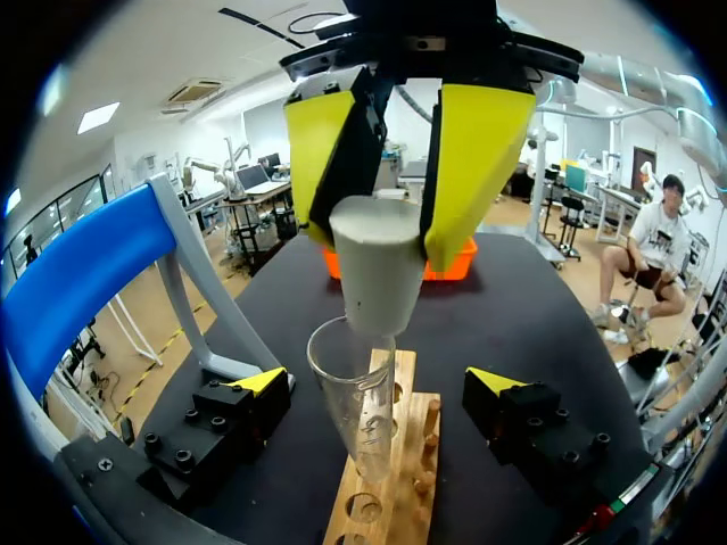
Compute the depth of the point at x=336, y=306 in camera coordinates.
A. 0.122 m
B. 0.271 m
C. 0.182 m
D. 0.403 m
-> D
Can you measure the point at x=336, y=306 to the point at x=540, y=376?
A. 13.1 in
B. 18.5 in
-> A
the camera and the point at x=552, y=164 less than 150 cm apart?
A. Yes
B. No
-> B
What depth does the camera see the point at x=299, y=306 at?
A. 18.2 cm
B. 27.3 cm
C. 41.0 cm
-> C
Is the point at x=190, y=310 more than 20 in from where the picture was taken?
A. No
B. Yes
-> A
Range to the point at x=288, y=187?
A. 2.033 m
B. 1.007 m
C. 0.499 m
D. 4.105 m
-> A
